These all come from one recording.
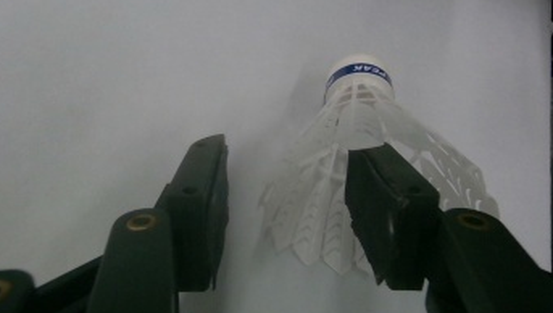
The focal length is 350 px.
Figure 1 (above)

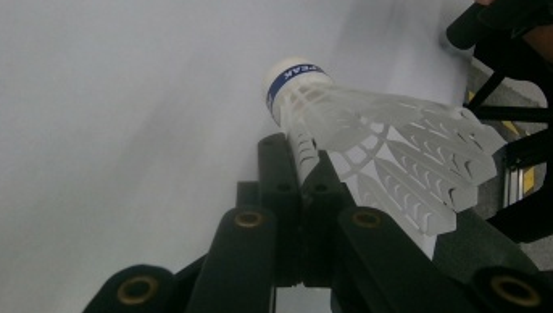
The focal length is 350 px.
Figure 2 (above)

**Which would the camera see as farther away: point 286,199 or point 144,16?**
Point 144,16.

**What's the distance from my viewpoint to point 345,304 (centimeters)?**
About 7.4 cm.

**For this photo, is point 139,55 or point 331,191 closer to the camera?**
Point 331,191.

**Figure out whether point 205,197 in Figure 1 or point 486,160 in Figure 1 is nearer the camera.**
Point 205,197 in Figure 1.

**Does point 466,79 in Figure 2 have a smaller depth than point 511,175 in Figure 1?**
Nope.

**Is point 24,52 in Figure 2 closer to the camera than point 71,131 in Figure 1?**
Nope.

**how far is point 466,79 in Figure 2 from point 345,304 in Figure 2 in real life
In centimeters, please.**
About 27.3 cm.

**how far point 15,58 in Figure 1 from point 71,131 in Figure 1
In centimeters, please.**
About 3.9 cm.

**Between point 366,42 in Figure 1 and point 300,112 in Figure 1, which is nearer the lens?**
Point 300,112 in Figure 1.

